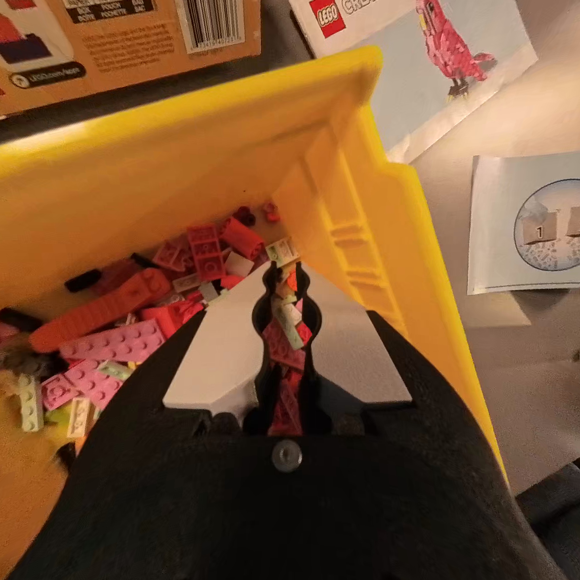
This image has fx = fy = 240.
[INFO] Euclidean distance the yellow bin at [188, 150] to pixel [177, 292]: 0.10 m
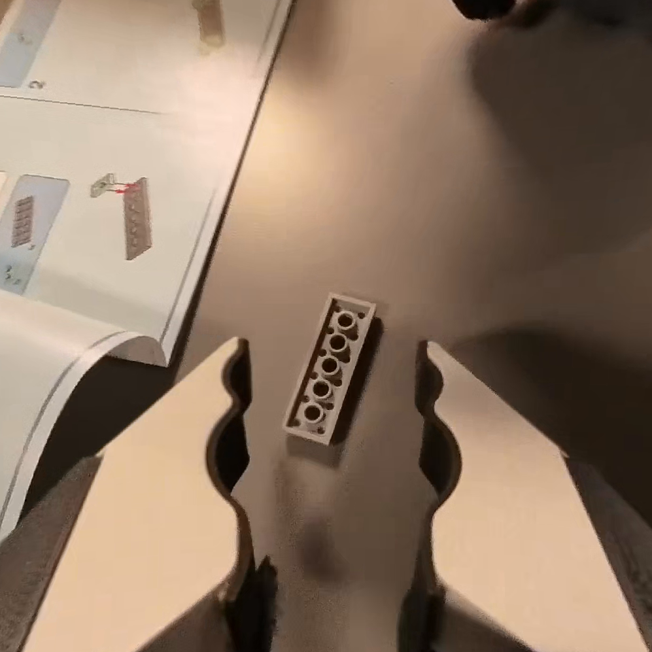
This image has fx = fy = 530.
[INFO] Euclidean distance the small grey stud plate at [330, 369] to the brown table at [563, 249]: 0.09 m
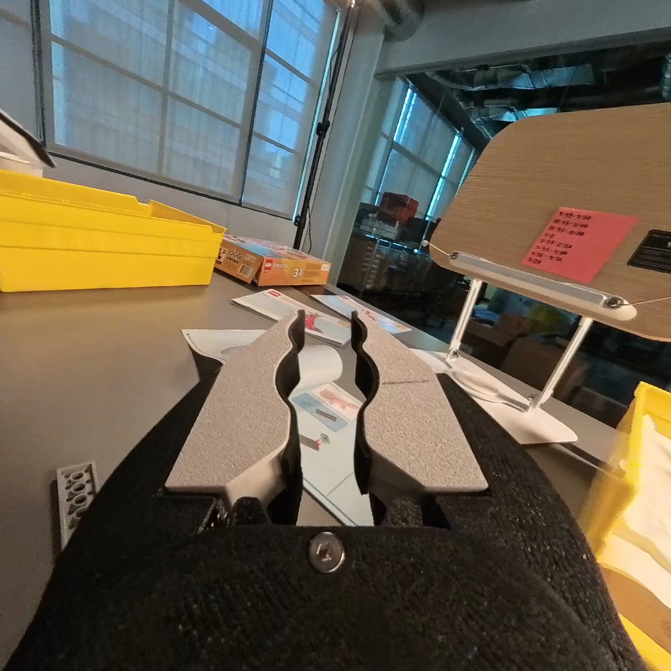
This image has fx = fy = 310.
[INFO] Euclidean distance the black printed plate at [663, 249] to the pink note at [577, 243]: 0.07 m
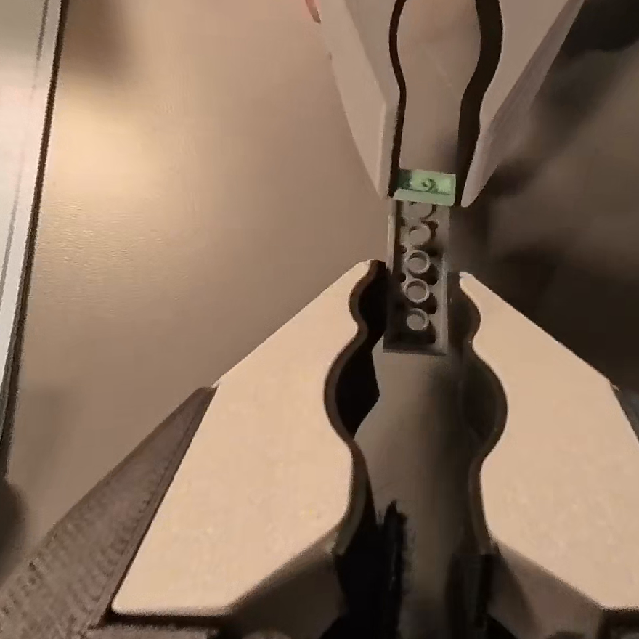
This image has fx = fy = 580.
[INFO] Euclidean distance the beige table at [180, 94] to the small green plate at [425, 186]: 0.10 m
